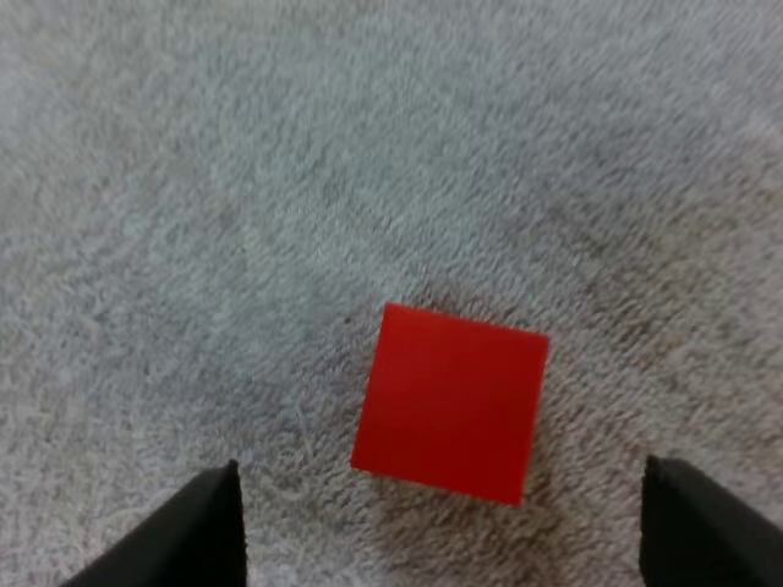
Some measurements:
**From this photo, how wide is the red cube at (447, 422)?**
Maybe 3.8 cm.

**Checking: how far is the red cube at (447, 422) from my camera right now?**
Roughly 16.7 cm from the viewpoint.

